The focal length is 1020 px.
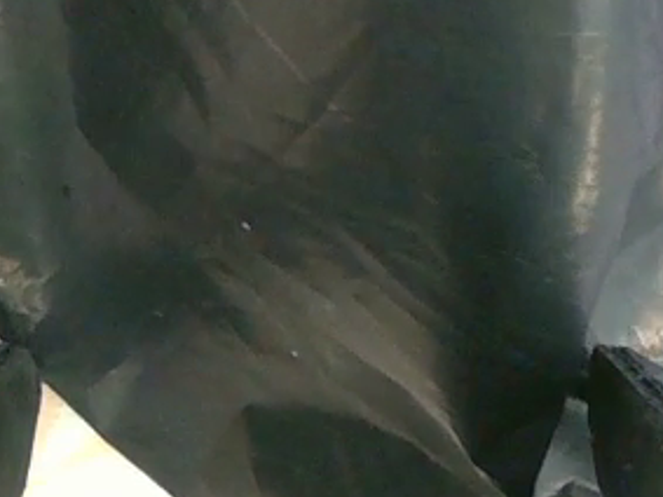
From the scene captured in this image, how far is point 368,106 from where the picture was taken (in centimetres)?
11.3

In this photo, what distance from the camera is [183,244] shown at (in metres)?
0.138

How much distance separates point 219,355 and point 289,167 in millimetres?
36

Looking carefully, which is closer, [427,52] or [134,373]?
[427,52]

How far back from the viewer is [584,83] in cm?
10.9

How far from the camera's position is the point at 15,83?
0.137 meters

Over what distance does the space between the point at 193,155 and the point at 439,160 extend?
0.033 meters

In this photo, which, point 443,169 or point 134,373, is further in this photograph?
point 134,373

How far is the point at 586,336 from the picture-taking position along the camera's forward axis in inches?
5.24

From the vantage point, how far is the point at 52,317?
152mm

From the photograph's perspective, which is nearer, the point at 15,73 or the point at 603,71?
the point at 603,71

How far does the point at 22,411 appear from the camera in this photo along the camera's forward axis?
0.468 feet

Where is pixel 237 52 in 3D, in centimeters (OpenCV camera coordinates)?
(-1.1, -2.3, 11.7)

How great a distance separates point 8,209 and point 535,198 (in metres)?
0.076

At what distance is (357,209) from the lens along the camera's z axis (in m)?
0.122

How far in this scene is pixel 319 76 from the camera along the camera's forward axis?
0.372 feet

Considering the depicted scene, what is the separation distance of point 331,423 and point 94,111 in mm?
54

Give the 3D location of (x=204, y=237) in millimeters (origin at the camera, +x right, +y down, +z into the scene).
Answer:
(-17, -1, 135)

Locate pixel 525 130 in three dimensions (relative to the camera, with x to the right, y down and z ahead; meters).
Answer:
(0.021, -0.013, 0.111)

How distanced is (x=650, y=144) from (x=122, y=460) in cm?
9.7
